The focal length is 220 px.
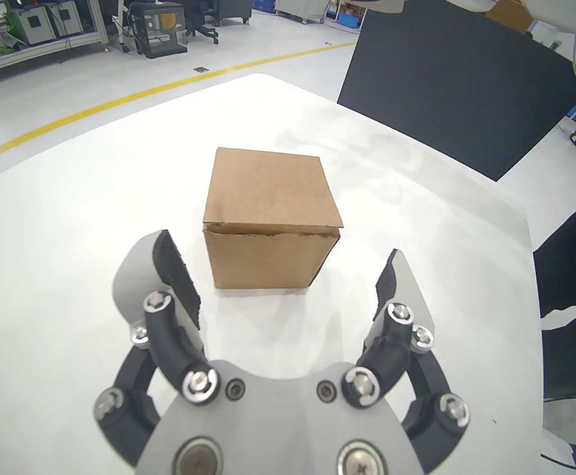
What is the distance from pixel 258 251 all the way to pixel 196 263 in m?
0.08

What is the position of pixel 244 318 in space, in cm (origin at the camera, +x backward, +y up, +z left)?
(-17.4, -6.3, 3.0)

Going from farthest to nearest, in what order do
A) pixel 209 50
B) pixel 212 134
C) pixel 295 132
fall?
1. pixel 209 50
2. pixel 295 132
3. pixel 212 134

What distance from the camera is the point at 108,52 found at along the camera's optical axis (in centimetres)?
201.4

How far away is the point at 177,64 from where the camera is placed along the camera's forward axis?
2.04 m

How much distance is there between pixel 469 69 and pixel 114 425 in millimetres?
1079

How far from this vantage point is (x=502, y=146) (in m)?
0.71

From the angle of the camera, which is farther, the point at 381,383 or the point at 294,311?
the point at 294,311

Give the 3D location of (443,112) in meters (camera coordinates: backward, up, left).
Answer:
(-0.753, 0.475, -0.602)

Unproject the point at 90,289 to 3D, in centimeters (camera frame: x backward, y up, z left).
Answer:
(-16.7, -4.0, 15.5)

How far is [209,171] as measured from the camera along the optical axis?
0.27 m

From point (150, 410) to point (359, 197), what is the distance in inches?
11.08

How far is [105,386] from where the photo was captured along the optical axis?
13.4 centimetres

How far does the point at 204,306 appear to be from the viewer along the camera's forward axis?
175mm

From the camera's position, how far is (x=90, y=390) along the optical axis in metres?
0.13

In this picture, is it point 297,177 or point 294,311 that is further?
point 294,311

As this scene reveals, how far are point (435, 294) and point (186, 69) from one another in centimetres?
269.6

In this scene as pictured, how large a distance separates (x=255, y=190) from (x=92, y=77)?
258.9 centimetres

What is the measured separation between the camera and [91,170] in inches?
9.40

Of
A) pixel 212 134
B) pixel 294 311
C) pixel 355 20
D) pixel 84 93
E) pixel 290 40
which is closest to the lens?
pixel 294 311

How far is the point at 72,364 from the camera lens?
13.7 centimetres

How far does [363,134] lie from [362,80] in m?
0.68

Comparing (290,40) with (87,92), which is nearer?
(87,92)
